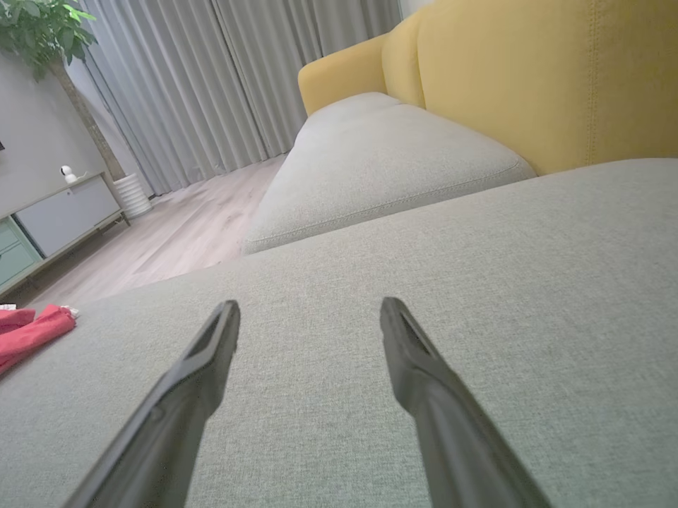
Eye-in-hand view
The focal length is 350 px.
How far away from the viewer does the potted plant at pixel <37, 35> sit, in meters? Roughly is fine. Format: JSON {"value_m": 2.5}
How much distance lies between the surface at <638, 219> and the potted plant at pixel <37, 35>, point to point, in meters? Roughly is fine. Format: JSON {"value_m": 3.7}
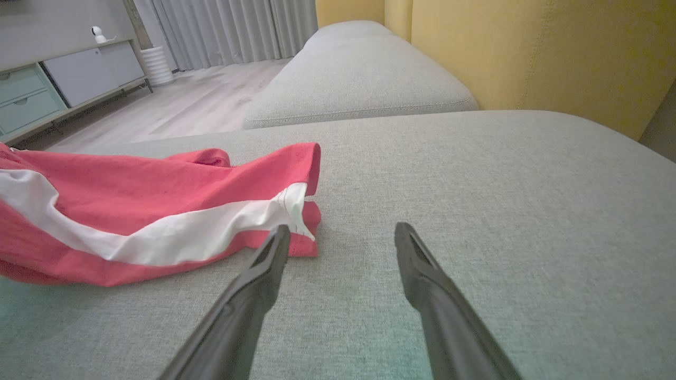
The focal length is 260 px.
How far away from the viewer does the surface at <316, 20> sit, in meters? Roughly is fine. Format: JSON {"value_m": 3.1}
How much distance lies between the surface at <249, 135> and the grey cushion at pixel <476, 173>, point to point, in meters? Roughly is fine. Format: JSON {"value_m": 0.3}
